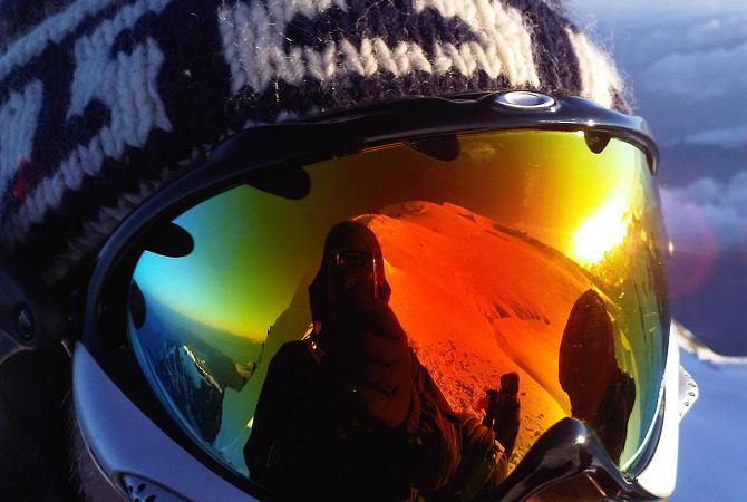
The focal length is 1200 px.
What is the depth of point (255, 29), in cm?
36.5
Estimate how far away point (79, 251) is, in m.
0.406
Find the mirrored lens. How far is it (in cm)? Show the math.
Position in the image: (414, 318)
Edges: (142, 363), (659, 269)
Size in the image = √((659 − 142)² + (363 − 269)²) = 525 px
Physical size ≈ 15.5 cm
Depth = focal length × physical size ÷ size in the image = 1200 × 15.5 ÷ 525 = 35.4 cm
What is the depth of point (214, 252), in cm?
35.3
